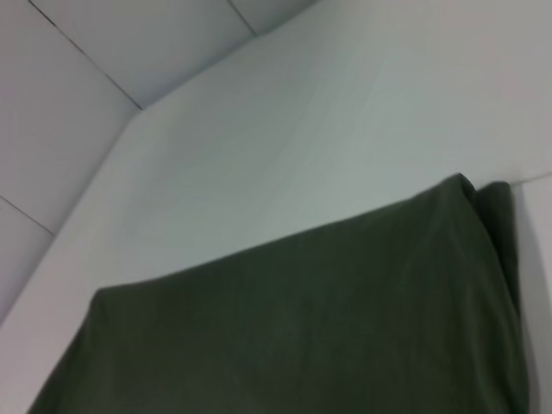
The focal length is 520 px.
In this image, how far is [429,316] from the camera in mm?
335

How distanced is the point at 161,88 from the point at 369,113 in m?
0.743

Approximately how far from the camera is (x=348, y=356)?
35.6cm

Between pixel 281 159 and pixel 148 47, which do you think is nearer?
pixel 281 159

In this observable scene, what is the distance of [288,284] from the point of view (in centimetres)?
45.1

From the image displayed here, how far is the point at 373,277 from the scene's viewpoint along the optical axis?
1.272 ft

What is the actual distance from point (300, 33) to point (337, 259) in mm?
552

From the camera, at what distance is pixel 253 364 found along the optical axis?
41.4 cm

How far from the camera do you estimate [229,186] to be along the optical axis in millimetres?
660

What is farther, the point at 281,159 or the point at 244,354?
the point at 281,159

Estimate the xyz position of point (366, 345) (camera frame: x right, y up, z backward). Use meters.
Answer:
(0.057, -0.091, -0.352)

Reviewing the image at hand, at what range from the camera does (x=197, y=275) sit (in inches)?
22.21

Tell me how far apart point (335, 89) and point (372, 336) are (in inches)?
14.85

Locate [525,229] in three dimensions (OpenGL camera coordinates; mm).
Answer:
(158, -13, -340)

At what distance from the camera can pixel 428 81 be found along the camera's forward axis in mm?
525

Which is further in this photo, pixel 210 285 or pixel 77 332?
pixel 77 332

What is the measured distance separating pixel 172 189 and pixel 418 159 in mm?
431

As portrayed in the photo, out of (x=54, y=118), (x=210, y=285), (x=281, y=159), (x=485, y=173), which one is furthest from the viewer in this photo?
(x=54, y=118)

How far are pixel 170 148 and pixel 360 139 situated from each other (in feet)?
1.528

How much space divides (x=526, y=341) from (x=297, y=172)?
1.065 feet

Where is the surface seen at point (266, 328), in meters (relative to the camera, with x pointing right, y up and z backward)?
(-0.012, -0.098, -0.431)

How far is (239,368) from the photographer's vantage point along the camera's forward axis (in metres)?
0.422

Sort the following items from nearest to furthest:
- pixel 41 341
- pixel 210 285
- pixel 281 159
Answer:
pixel 210 285 < pixel 281 159 < pixel 41 341
